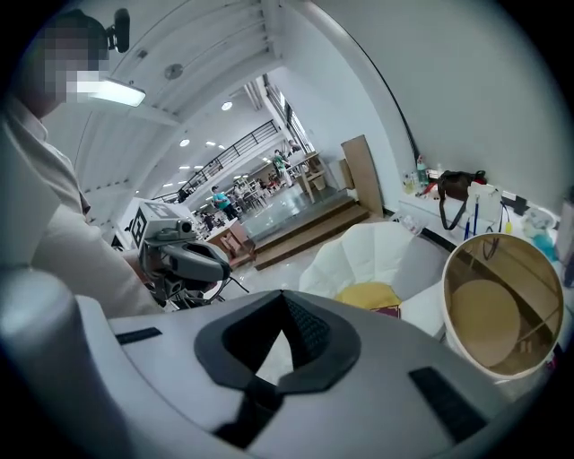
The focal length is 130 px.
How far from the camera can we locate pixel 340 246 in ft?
3.118

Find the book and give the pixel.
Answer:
[387,311]

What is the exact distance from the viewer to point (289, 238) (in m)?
2.185

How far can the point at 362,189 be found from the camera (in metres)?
1.877

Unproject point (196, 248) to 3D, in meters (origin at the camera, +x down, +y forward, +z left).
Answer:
(0.038, 0.203, 0.149)

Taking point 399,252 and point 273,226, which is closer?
point 399,252

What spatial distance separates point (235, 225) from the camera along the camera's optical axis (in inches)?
88.83

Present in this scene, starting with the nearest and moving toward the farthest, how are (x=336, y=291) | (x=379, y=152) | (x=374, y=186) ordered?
(x=336, y=291), (x=379, y=152), (x=374, y=186)

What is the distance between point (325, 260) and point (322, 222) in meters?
1.227

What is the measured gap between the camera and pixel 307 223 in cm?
213.2

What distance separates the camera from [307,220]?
7.291 feet

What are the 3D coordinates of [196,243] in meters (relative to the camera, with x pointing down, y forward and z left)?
(0.030, 0.209, 0.153)

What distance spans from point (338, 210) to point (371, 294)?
5.297ft

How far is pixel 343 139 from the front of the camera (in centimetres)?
175.4

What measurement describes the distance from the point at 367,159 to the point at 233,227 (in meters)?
2.197

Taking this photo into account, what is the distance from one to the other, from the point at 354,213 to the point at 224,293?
7.474 feet

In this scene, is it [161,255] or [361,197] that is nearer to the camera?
[161,255]

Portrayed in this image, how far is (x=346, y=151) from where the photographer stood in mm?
1825
